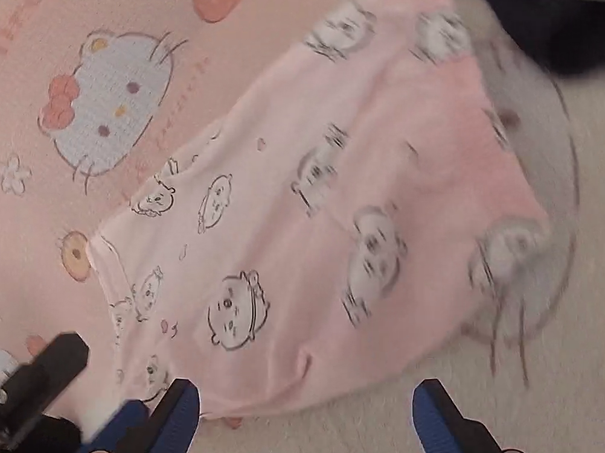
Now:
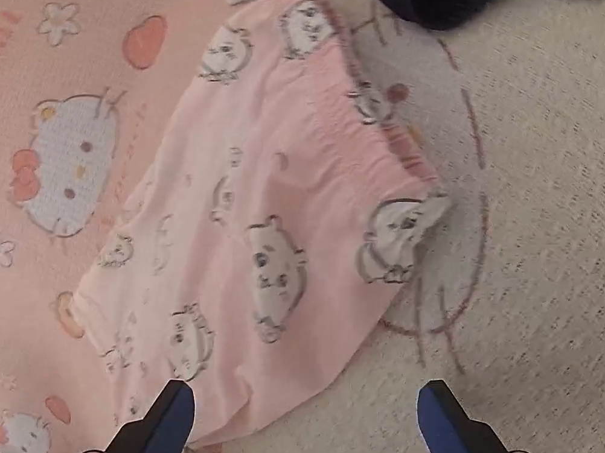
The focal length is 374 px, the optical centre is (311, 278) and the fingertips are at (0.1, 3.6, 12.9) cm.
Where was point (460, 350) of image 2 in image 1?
[530, 363]
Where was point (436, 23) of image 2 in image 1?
[558, 68]
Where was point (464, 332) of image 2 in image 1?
[535, 349]
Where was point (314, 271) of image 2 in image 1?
[414, 266]
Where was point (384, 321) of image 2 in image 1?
[464, 326]
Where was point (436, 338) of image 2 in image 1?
[510, 349]
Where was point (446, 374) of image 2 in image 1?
[511, 382]
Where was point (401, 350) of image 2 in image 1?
[474, 355]
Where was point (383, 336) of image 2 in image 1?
[459, 339]
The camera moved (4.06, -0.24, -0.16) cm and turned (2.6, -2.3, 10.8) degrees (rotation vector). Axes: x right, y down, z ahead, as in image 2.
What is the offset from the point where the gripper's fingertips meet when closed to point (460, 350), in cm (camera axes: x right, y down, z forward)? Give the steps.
Same point in image 1: (530, 363)
Lens distortion: too large to triangulate
Estimated depth ≈ 11.4 cm
Right of the camera ≈ 4.9 cm
Down from the camera ≈ 2.4 cm
From the fingertips = (right, down, depth) − fingertips = (4.9, 2.4, 11.4) − (0.1, 3.6, 12.9) = (4.8, -1.2, -1.5) cm
Between the fingers? maybe
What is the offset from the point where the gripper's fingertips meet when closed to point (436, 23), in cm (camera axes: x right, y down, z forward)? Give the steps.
Same point in image 1: (558, 68)
Lens distortion: too large to triangulate
Estimated depth ≈ 11.0 cm
Right of the camera ≈ 4.7 cm
Down from the camera ≈ -9.6 cm
From the fingertips = (right, down, depth) − fingertips = (4.7, -9.6, 11.0) − (0.1, 3.6, 12.9) = (4.6, -13.2, -1.9) cm
Between the fingers? no
